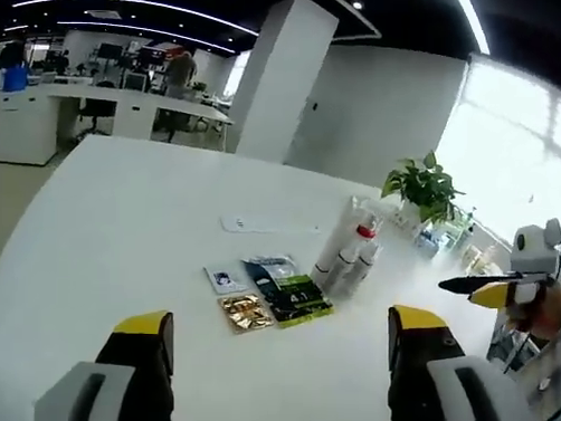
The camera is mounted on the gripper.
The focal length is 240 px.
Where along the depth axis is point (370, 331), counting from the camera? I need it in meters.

0.352 m or so.

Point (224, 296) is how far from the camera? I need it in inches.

12.8 in.

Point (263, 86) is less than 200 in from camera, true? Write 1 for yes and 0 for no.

1

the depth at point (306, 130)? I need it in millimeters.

Point (306, 130) sits about 3546 mm away.

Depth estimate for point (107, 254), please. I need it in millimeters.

Its depth is about 292 mm.

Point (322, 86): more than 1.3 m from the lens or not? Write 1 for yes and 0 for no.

1

